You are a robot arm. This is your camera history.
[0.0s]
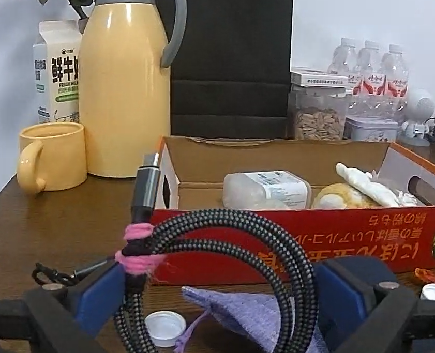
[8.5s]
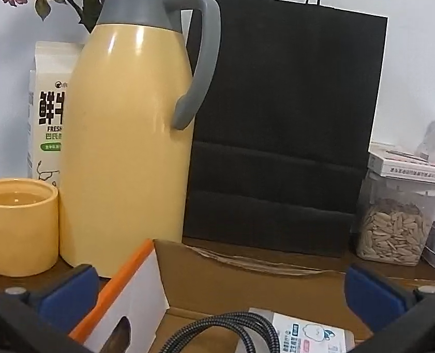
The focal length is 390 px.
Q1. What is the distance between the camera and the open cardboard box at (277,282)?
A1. 31.2 centimetres

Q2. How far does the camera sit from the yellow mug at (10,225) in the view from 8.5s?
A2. 32.8 centimetres

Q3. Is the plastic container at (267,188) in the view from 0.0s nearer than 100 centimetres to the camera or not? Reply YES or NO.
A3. YES

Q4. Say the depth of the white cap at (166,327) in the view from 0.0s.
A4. 25.6 centimetres

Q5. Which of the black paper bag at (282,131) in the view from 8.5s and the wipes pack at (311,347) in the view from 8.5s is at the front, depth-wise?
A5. the wipes pack

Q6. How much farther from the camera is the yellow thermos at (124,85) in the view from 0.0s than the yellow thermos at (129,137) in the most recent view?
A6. 16.3 centimetres

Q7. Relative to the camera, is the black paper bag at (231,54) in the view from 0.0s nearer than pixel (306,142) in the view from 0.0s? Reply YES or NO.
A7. NO

